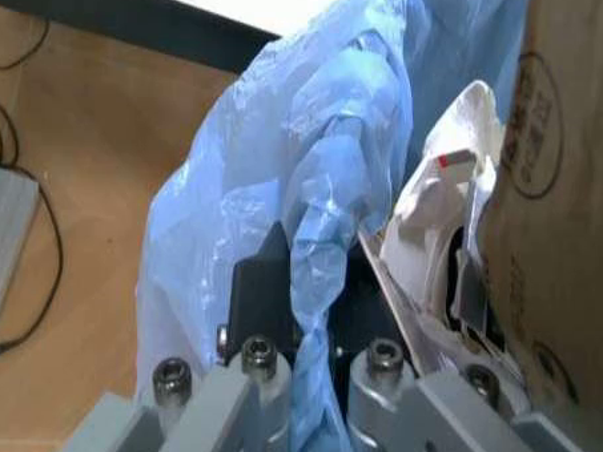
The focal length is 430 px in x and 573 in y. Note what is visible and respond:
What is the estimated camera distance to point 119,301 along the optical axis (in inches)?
35.23

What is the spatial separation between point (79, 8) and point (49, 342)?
0.719 m

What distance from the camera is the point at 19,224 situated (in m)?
0.829

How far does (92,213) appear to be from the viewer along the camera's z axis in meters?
0.947

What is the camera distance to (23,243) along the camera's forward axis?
847mm

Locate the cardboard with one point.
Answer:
(599,165)

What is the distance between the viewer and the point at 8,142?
36.19 inches

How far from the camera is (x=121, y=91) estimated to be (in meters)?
1.126

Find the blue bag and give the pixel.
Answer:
(292, 180)

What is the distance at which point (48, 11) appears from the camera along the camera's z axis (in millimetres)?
247

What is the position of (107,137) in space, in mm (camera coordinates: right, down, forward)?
(-490, -166, 1047)

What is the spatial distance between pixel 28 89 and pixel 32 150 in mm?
144

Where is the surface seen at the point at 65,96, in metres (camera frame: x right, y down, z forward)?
(-0.593, -0.245, 1.037)

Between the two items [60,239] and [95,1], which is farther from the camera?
[60,239]

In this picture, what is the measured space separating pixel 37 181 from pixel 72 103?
201mm

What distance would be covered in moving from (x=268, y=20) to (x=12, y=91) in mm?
982

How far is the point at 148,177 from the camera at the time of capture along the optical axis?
105.4cm
